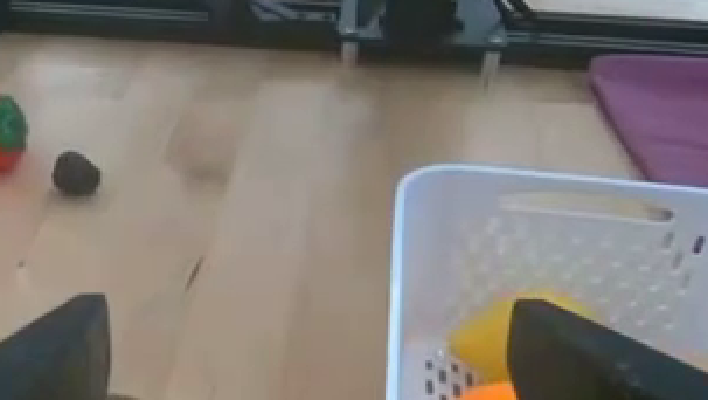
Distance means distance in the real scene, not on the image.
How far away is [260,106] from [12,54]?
0.710ft

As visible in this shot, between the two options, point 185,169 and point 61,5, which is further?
point 61,5

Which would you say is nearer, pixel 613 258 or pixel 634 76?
pixel 613 258

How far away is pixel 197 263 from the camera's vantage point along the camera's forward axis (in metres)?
0.38

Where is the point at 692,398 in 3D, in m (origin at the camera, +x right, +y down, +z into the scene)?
(0.032, 0.019, 0.078)

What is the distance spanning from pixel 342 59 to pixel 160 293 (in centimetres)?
30.2

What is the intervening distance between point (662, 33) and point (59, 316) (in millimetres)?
646

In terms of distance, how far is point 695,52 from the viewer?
63.3 cm

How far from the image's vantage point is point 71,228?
0.40m

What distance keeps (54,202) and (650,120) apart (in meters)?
0.39

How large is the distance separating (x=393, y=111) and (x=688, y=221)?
0.26m

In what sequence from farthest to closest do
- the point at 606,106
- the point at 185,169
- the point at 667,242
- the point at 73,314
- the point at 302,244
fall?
1. the point at 606,106
2. the point at 185,169
3. the point at 302,244
4. the point at 667,242
5. the point at 73,314

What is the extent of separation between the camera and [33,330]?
8.8 cm

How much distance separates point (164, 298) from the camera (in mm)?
356

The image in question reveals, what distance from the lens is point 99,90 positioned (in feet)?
1.76

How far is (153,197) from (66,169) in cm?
5.1

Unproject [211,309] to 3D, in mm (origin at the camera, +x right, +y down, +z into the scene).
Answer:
(-68, 52, 354)

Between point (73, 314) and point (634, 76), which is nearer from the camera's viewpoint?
point (73, 314)

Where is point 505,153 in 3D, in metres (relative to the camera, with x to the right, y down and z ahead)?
(0.094, -0.029, 0.506)

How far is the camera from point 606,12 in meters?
0.68

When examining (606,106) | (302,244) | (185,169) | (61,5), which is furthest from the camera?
(61,5)

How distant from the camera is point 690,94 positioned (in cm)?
58.0

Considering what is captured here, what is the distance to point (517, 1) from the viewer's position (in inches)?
25.25
